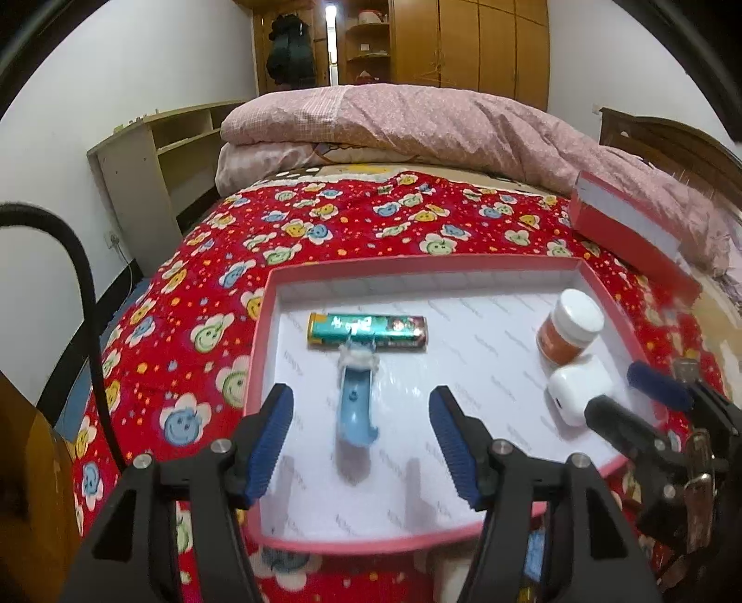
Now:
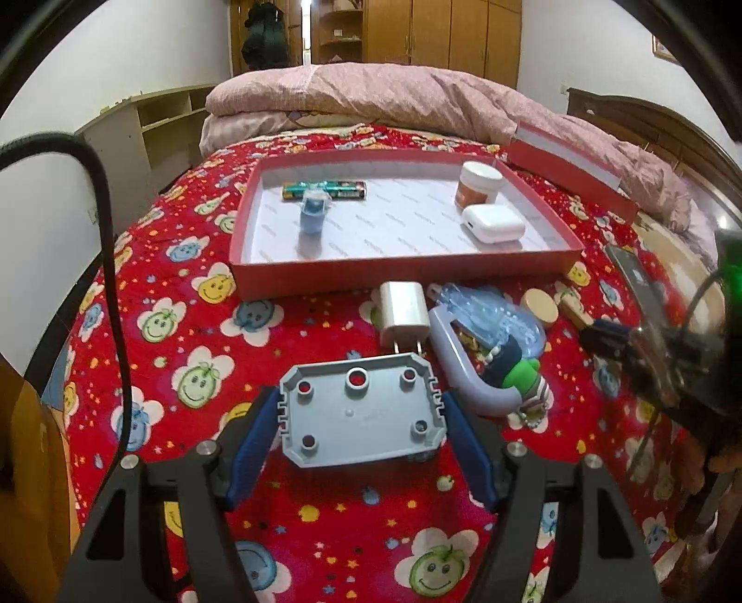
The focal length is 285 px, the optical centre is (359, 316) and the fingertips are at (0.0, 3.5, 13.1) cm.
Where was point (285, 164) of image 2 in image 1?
[311, 276]
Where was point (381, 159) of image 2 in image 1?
[447, 270]
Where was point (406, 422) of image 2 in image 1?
out of view
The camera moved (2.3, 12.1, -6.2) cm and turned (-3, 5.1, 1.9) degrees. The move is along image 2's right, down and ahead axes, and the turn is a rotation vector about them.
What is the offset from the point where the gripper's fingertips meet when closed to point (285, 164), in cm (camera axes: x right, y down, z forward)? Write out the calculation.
In image 1: (311, 276)
Lens distortion: too large to triangulate
Estimated depth: about 26.0 cm
Right of the camera: about -7.6 cm
Down from the camera: about -15.9 cm
From the fingertips = (right, down, depth) - fingertips = (-7.6, -15.9, 26.0) - (0.0, 3.5, 13.1) = (-7.6, -19.4, 12.9) cm
Would closing now pinch that exact spot? no
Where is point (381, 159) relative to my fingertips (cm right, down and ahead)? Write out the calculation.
In image 1: (447, 270)
Lens distortion: too large to triangulate
Estimated depth: about 27.3 cm
Right of the camera: about 2.5 cm
Down from the camera: about -17.0 cm
From the fingertips = (right, down, depth) - fingertips = (2.5, -17.0, 27.3) - (0.0, 3.5, 13.1) = (2.5, -20.5, 14.2) cm
Would closing now pinch that exact spot? no
